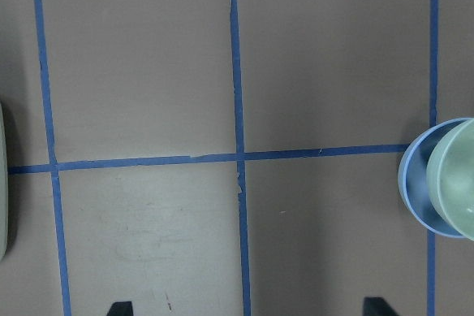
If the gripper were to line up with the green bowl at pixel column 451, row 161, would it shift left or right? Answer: right
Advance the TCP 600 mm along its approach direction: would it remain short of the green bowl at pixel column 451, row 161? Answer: no
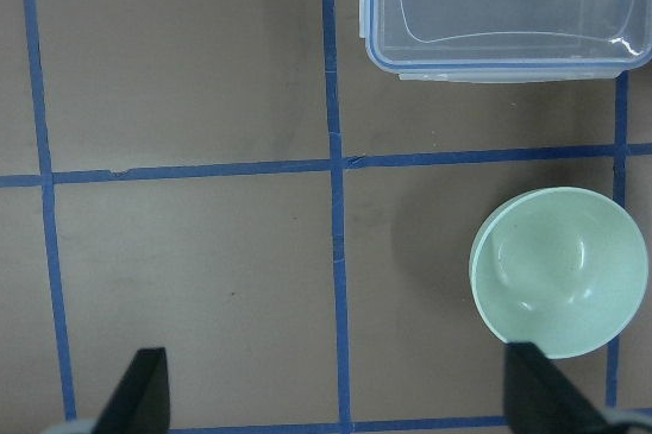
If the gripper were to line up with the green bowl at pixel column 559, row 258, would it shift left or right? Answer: right
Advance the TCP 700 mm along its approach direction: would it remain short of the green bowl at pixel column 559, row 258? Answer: no
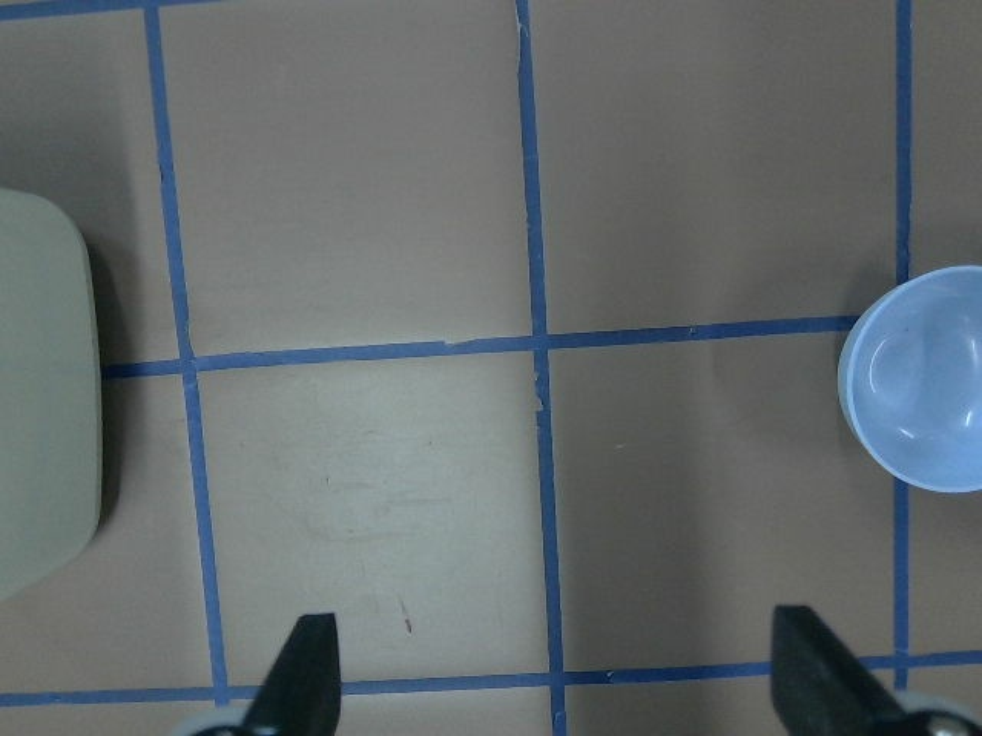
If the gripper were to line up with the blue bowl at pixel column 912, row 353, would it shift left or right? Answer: right
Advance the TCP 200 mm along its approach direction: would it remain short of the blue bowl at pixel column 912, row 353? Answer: yes
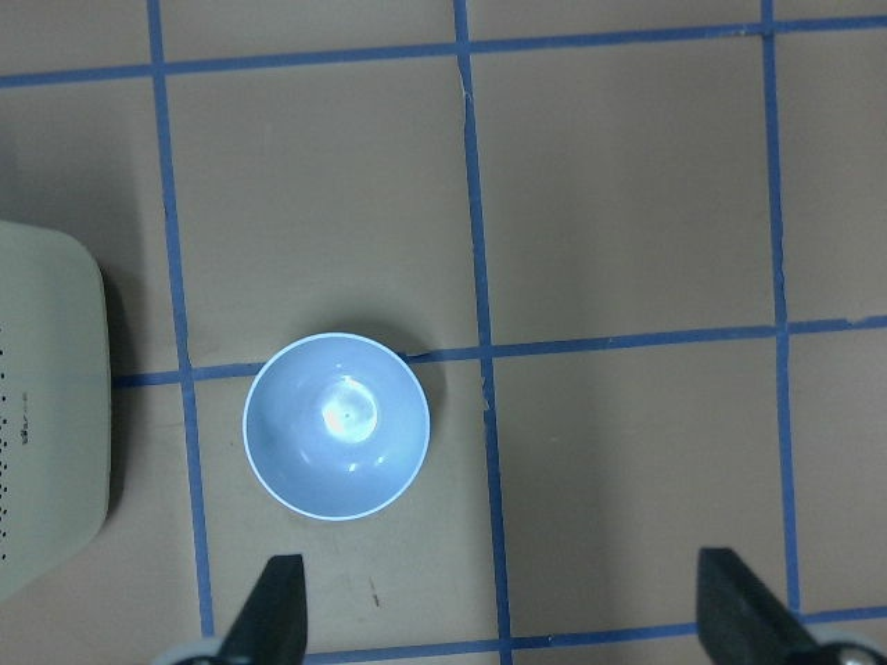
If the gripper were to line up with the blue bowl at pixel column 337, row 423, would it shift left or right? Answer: left
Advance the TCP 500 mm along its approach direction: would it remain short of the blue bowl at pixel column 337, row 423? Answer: no
